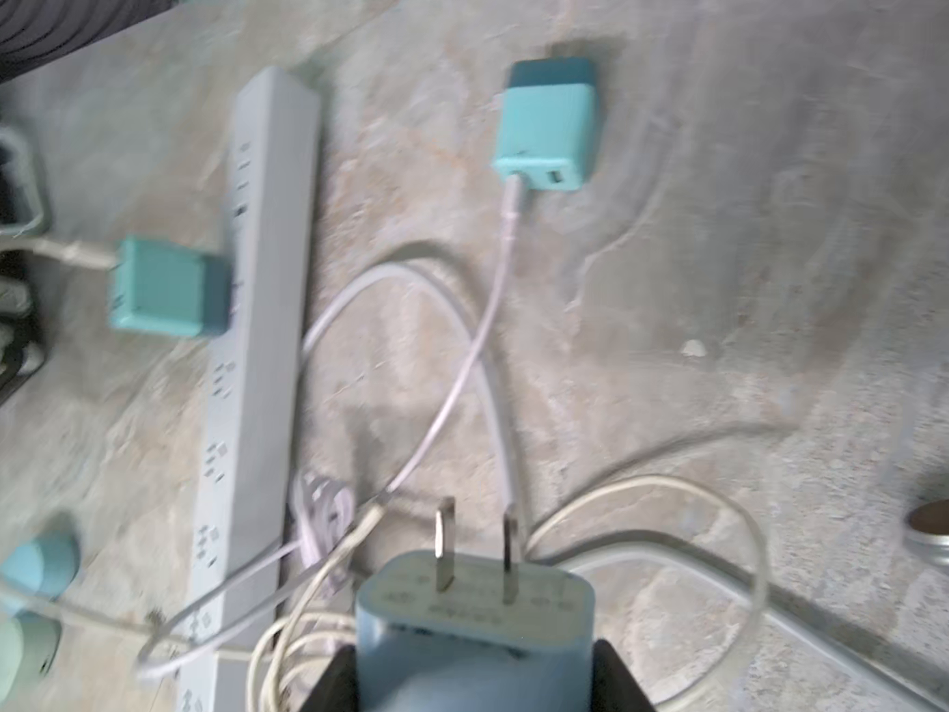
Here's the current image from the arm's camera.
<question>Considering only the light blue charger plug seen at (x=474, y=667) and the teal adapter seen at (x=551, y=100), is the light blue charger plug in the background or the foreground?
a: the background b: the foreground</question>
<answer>b</answer>
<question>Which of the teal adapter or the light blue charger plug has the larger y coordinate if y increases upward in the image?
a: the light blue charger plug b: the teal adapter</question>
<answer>b</answer>
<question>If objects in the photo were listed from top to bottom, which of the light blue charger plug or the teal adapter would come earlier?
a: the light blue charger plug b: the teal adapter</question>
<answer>b</answer>
